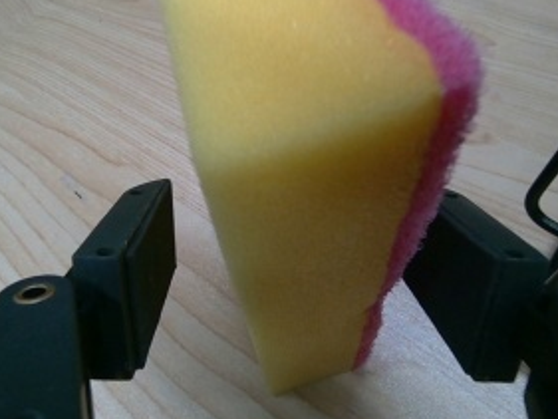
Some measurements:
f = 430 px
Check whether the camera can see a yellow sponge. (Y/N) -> Y
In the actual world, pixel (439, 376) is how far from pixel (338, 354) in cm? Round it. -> approximately 4 centimetres
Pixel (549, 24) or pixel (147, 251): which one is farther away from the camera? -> pixel (549, 24)
